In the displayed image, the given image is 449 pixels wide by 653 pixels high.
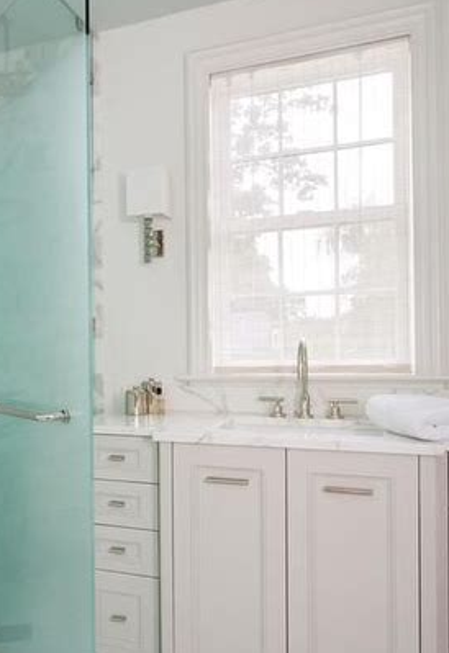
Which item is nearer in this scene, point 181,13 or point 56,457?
point 56,457

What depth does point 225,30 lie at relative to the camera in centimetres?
255

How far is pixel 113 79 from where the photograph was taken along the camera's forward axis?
270 cm

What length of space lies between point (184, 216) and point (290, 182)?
470 mm

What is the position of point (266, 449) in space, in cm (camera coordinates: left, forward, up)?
(-13, 180, -38)

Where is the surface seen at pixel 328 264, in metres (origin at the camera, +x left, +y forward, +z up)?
(-0.41, 2.43, 0.25)

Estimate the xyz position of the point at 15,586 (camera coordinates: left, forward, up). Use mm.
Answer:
(624, 1643, -779)

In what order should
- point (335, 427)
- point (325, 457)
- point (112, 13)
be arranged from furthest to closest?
point (112, 13)
point (335, 427)
point (325, 457)

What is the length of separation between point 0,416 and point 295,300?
1.29 m

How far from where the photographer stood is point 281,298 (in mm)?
2479

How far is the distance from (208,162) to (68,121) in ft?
3.93

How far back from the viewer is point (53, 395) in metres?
1.46

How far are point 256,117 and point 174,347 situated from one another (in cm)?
104

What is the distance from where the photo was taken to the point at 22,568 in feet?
5.30

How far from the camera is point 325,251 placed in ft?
8.01

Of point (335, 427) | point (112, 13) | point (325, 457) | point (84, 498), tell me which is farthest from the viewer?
point (112, 13)

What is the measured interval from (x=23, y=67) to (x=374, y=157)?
4.56 ft

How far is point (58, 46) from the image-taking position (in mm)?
1477

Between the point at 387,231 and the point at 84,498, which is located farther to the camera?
the point at 387,231

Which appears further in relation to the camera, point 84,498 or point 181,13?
point 181,13

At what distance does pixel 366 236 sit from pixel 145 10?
137 cm

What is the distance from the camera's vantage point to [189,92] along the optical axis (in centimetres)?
257

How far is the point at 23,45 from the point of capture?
1612 mm
